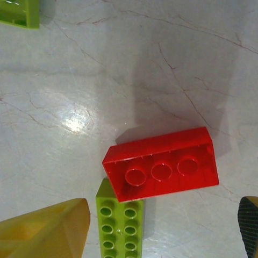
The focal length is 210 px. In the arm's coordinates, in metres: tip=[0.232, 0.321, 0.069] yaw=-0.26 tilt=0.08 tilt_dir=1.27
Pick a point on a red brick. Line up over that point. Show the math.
Red brick: at (161, 169)
Where the gripper would land: (163, 168)
Offset right in the image ≈ -0.002 m
Offset up in the image ≈ -0.001 m
Image right, in the arm's axes = (cos(yaw), sin(yaw)) = (cos(-0.26), sin(-0.26)) = (0.966, -0.257)
Image up, in the arm's axes = (-sin(yaw), cos(yaw)) = (0.257, 0.966)
Move = offset right · image right + offset up · image up = -0.002 · (0.966, -0.257) + (-0.001) · (0.257, 0.966) = (-0.002, 0.000) m
Target = tip + move = (0.232, 0.321) + (-0.002, 0.000) = (0.230, 0.321) m
Length of the move = √((-0.002)² + 0.000²) = 0.002 m
Already lined up (within 0.02 m)? 0.002 < 0.02, so yes
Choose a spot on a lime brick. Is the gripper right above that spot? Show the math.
Lime brick: at (119, 225)
Where the gripper would land: (163, 168)
Offset right in the image ≈ -0.031 m
Offset up in the image ≈ -0.050 m
Image right, in the arm's axes = (cos(yaw), sin(yaw)) = (cos(-0.26), sin(-0.26)) = (0.966, -0.257)
Image up, in the arm's axes = (-sin(yaw), cos(yaw)) = (0.257, 0.966)
Move = offset right · image right + offset up · image up = -0.031 · (0.966, -0.257) + (-0.050) · (0.257, 0.966) = (-0.043, -0.040) m
Target = tip + move = (0.232, 0.321) + (-0.043, -0.040) = (0.189, 0.281) m
Length of the move = √((-0.043)² + (-0.040)²) = 0.059 m
Lined up (within 0.02 m)? 0.059 ≥ 0.02, so no
